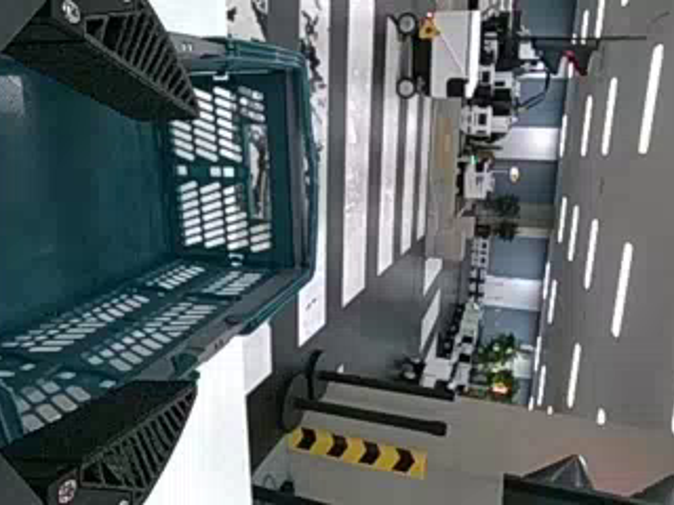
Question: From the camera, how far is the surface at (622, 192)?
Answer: 6.18 meters

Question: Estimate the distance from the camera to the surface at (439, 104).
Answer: 6.31 meters

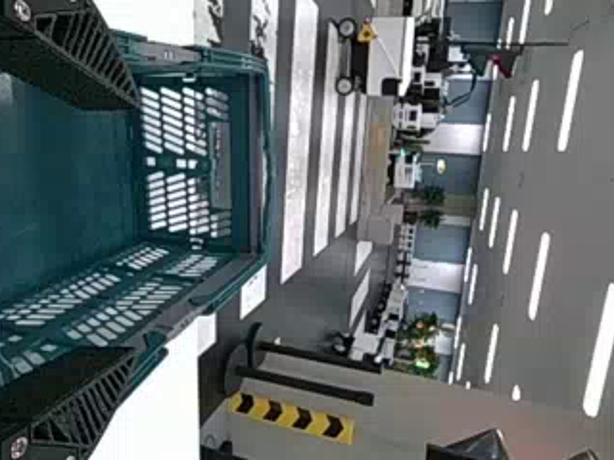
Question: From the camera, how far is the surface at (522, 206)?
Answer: 7.51 meters

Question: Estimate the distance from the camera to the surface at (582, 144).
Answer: 4.89 meters

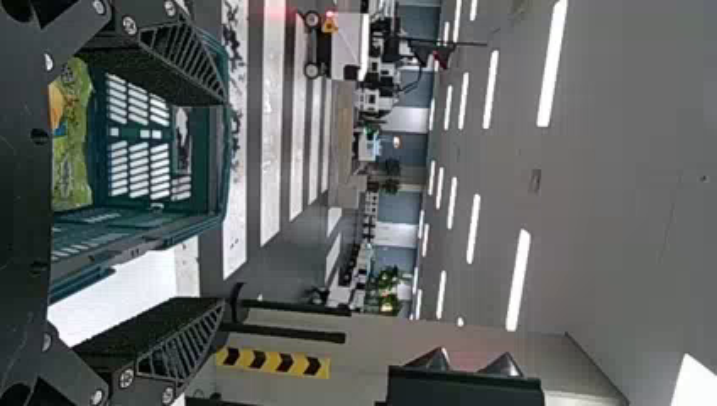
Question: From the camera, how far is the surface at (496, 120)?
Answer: 5.63 meters

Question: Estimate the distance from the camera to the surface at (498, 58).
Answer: 5.84 meters

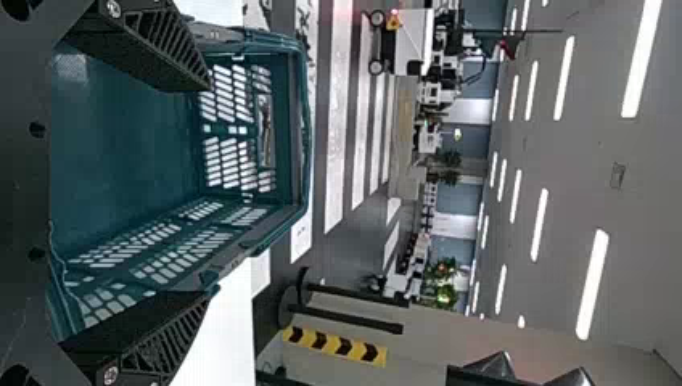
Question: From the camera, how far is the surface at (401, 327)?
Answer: 2.35 meters

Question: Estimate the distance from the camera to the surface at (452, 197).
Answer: 13.69 meters

